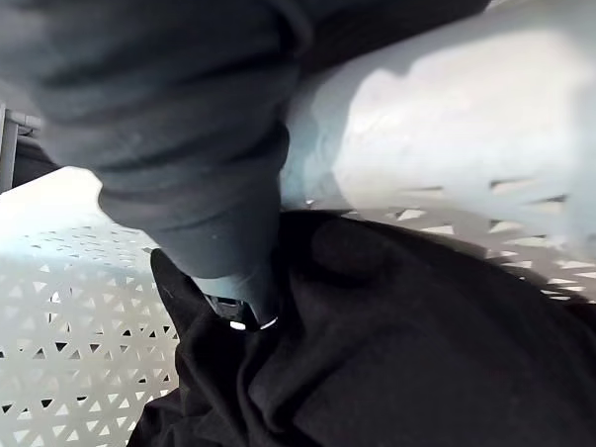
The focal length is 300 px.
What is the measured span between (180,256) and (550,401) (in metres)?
0.09

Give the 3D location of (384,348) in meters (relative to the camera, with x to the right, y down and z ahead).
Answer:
(0.022, 0.031, 0.074)

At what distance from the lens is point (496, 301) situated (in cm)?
7.5

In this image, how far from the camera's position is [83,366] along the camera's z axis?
0.590ft

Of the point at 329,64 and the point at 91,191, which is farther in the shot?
the point at 91,191

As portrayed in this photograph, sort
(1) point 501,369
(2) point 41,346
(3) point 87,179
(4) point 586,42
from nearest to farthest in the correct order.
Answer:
(4) point 586,42, (1) point 501,369, (3) point 87,179, (2) point 41,346

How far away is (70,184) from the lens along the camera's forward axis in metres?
0.11

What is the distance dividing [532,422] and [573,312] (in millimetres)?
45

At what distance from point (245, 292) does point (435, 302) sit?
1.92 inches

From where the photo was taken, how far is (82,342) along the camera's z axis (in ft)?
0.60

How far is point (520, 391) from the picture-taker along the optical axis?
0.07 m

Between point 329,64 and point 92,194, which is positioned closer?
point 329,64

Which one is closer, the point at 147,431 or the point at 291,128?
the point at 291,128

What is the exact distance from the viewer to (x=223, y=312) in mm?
89

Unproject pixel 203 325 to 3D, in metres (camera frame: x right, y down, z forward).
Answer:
(-0.034, 0.037, 0.104)

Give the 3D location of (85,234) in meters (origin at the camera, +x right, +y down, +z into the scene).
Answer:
(-0.092, 0.005, 0.125)

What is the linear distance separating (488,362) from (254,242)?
0.197 feet

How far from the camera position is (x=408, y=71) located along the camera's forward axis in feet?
0.18

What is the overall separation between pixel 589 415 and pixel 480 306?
0.03 meters

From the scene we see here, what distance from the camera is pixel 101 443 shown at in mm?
172

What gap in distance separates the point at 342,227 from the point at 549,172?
0.04m

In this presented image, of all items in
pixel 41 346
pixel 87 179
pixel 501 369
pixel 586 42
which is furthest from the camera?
pixel 41 346

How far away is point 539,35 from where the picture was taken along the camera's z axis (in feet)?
0.15
